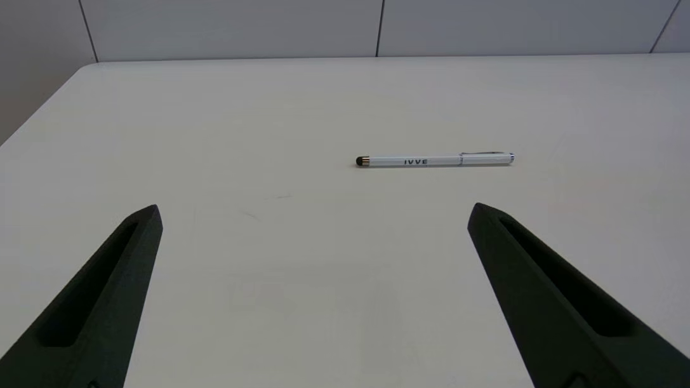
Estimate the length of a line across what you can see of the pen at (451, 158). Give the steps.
Physical span ≈ 14.1 cm
Opposite edges: (356, 162), (514, 157)
Span in pixels = √((514 − 356)² + (162 − 157)²) = 158 px
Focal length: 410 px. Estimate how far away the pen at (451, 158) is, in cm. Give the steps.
Depth = focal length × physical span / span in pixels = 410 × 14.1 / 158 = 36.6 cm
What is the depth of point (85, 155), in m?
0.39
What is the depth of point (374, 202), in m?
0.33
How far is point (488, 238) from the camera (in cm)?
11.0
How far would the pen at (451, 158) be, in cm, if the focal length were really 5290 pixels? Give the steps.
Depth = focal length × physical span / span in pixels = 5290 × 14.1 / 158 = 472.1 cm
